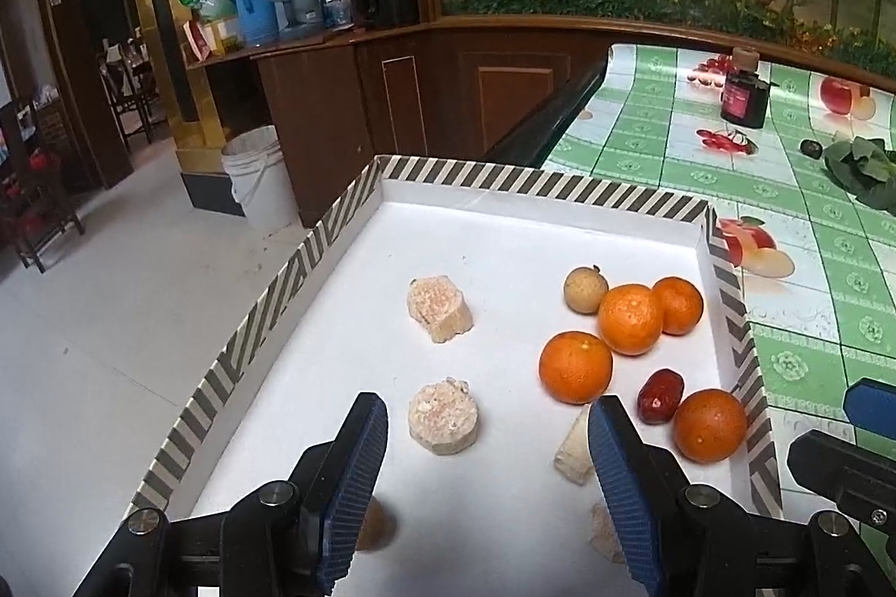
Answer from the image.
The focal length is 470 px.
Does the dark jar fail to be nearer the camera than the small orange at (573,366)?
yes
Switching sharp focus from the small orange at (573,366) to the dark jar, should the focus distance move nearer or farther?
farther
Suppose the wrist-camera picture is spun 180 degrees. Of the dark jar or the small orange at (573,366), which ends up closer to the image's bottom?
the dark jar
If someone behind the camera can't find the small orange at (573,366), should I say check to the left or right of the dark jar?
left
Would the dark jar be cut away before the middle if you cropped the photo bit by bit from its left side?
no
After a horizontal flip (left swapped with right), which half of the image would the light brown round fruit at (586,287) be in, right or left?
left
